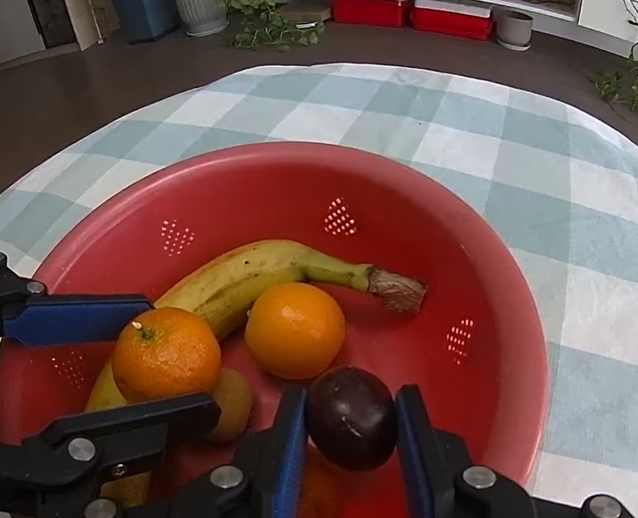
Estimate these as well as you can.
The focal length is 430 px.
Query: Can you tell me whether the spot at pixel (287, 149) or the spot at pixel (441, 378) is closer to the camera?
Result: spot at pixel (441, 378)
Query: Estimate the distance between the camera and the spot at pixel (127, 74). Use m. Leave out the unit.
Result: 1.80
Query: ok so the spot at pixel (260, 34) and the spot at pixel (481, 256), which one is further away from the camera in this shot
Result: spot at pixel (260, 34)
